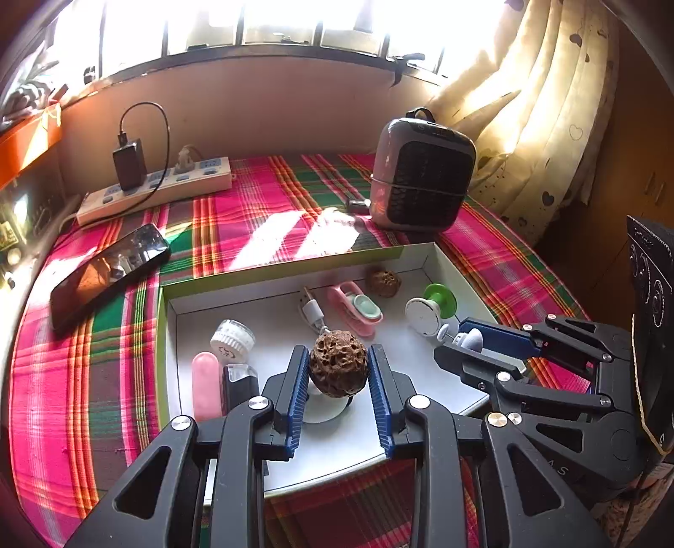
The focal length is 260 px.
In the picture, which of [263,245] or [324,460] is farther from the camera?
[263,245]

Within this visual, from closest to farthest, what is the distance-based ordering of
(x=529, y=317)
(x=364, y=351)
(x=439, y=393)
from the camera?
(x=364, y=351)
(x=439, y=393)
(x=529, y=317)

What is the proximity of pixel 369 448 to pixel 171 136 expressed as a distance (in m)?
0.532

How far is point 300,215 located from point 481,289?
0.226 metres

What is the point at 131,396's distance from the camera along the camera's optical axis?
13.1cm

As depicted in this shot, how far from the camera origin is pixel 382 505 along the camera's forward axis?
0.378ft

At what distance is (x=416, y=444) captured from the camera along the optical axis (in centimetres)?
6.4

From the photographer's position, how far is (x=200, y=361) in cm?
13.6

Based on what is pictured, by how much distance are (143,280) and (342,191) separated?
282 millimetres

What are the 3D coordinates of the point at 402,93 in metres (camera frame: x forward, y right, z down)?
(0.415, 0.134, -0.397)

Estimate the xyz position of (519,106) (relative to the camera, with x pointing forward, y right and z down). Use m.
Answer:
(0.371, 0.417, -0.412)

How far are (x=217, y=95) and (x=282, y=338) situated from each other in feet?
1.414

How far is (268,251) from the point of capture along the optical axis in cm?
24.8

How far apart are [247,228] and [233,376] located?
0.178 m

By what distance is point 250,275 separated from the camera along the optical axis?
0.600ft

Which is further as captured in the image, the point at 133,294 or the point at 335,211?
the point at 335,211

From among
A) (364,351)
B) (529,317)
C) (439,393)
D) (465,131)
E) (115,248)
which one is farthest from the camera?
(465,131)

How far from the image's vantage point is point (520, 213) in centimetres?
70.0

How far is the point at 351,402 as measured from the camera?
0.161m

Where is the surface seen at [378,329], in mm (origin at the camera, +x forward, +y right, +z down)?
(203, 33, 34)

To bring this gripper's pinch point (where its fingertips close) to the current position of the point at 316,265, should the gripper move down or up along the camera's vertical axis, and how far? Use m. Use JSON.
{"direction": "up", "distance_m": 0.051}

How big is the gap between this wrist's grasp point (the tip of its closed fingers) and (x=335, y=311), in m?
0.078

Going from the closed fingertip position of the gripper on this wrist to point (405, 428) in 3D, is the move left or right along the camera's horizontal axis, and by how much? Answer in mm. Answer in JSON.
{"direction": "right", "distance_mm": 22}

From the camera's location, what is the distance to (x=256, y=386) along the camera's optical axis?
5.33 inches

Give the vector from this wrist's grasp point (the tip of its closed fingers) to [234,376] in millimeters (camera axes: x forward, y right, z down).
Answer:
(3, -58, 16)

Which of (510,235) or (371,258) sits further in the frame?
(510,235)

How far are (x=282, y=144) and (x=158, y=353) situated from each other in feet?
1.450
